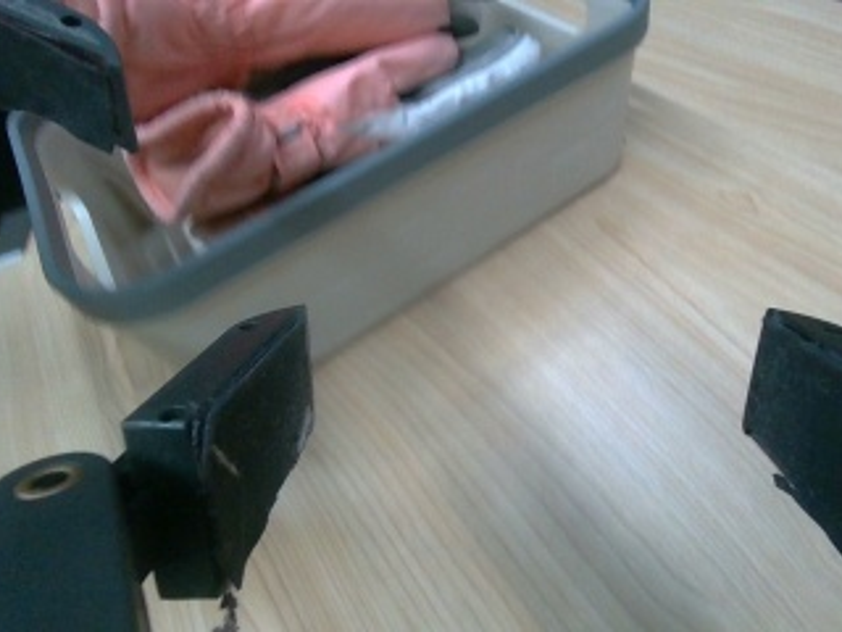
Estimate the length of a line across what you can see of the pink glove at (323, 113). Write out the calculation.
True size ≈ 15.2 cm
Edges: (138, 183), (454, 64)
Size in the image = √((454 - 138)² + (183 - 64)²) = 338 px
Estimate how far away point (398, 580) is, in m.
0.200
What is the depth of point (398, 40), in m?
0.269
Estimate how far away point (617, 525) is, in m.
0.199
